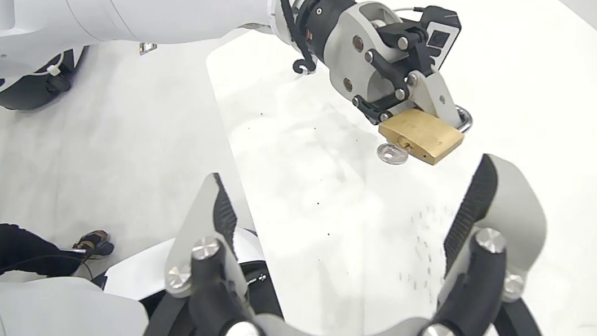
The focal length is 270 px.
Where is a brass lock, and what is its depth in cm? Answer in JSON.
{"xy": [424, 137], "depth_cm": 16.9}
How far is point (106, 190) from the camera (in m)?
1.35
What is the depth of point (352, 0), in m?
0.23
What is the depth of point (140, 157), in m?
1.40
